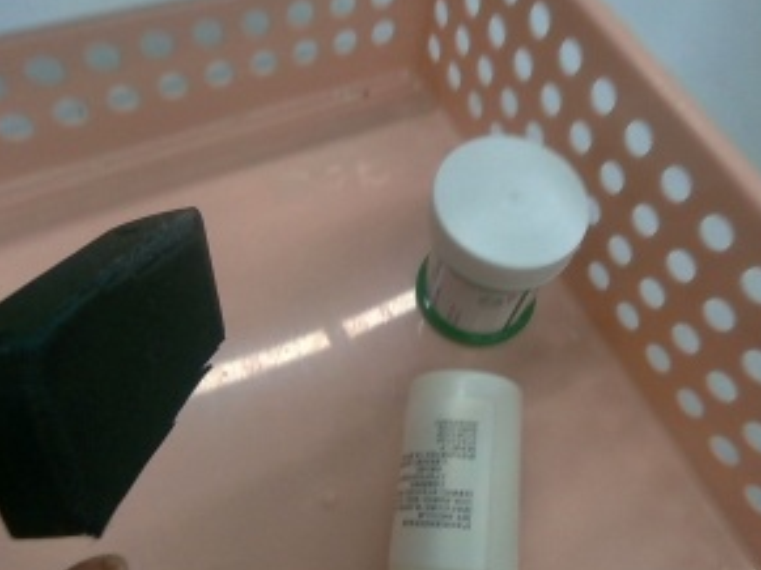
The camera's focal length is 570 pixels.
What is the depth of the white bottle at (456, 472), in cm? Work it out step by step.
Real size ≈ 3.0 cm
Edges: (397, 472), (518, 474)
Apparent size = √((518 − 397)² + (474 − 472)²) = 121 px
Depth = focal length × real size ÷ apparent size = 570 × 3.0 ÷ 121 = 14.1 cm
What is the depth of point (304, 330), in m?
0.173
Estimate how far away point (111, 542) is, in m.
0.140
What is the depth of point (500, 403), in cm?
14.2
